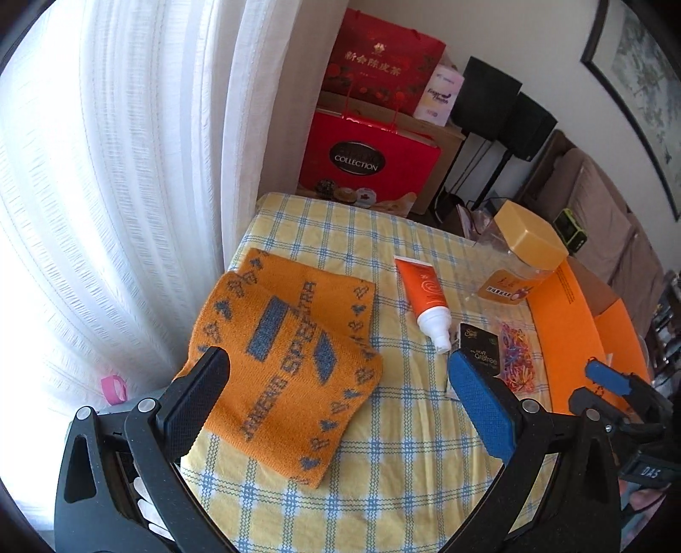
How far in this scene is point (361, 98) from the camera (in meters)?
0.48

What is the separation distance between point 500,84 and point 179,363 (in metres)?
1.03

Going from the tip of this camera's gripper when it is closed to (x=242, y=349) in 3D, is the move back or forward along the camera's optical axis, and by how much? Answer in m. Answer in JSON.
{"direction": "forward", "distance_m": 0.022}

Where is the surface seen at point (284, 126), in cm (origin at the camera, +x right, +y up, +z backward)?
(-8.2, 22.3, -34.5)

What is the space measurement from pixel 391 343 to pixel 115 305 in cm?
30.4

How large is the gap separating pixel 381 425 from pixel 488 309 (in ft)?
0.69

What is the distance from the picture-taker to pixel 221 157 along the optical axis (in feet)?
0.72

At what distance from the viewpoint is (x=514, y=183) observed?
0.93m

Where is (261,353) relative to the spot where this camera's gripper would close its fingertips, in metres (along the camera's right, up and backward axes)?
(-0.048, -0.015, -0.025)

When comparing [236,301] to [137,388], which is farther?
[137,388]

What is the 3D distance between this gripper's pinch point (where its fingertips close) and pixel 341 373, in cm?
4.4

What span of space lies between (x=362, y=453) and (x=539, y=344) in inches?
11.65

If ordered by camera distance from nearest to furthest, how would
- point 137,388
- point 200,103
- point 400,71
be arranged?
point 200,103 < point 137,388 < point 400,71

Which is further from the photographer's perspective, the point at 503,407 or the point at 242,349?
the point at 242,349

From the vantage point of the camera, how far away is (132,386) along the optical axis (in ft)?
1.04

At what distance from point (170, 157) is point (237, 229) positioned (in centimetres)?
12.5

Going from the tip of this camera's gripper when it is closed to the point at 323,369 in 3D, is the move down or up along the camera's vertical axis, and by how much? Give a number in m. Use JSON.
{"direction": "down", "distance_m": 0.026}

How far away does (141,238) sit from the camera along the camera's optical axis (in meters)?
0.23

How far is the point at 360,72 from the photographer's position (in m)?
0.43

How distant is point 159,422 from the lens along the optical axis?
55 millimetres

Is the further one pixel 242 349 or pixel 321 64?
pixel 321 64

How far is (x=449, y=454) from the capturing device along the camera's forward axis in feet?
0.56

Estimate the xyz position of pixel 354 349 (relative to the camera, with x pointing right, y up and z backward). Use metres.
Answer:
(0.011, -0.051, -0.175)

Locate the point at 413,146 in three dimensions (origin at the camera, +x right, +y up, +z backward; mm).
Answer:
(154, 263, -479)

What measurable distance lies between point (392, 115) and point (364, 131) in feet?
0.35

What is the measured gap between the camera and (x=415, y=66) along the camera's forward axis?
411 millimetres

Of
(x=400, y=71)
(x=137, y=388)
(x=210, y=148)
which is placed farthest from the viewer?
(x=400, y=71)
